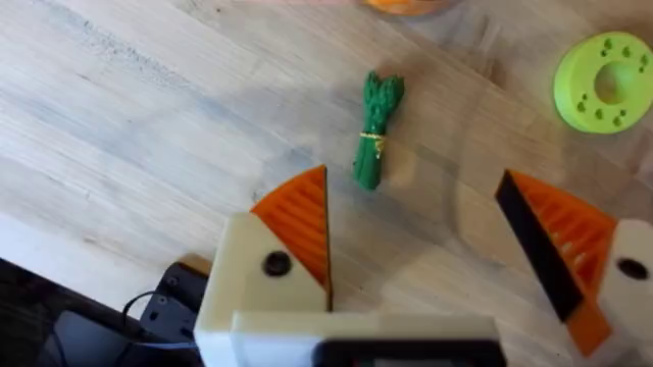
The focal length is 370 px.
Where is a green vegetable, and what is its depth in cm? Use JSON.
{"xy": [375, 129], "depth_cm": 33.2}
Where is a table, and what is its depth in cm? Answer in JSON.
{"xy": [133, 123], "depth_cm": 33.3}
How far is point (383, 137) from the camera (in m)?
0.336
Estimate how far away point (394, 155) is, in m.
0.352
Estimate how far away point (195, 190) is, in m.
0.342
